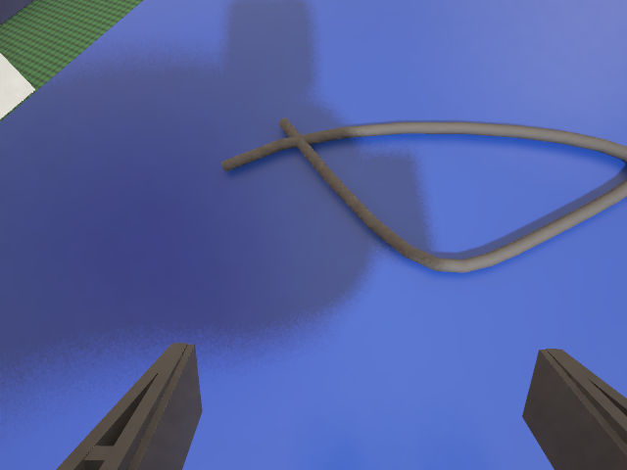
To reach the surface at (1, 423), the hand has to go left.
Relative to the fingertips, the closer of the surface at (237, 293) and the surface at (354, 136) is the surface at (237, 293).
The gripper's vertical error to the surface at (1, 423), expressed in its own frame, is 83 mm down.
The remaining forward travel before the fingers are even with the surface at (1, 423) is 69 mm.
